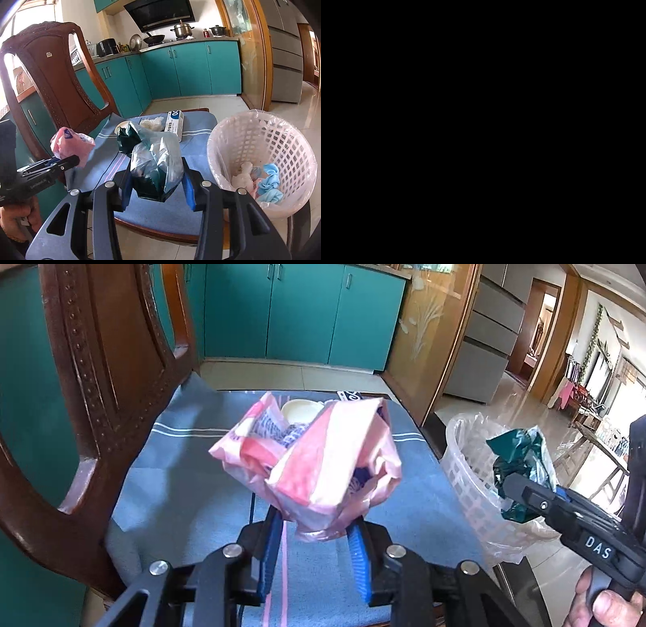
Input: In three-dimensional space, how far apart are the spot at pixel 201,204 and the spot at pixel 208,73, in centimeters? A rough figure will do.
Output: 158 cm
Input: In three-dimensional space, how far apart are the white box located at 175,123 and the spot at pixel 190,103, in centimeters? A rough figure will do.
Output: 122 cm
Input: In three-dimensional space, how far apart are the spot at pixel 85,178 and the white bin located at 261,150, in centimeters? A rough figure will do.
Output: 54 cm
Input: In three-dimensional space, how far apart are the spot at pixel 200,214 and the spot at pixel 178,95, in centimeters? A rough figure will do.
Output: 160 cm
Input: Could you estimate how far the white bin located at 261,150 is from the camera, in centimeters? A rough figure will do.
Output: 29 cm
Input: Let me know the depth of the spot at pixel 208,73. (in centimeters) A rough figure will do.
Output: 133 cm
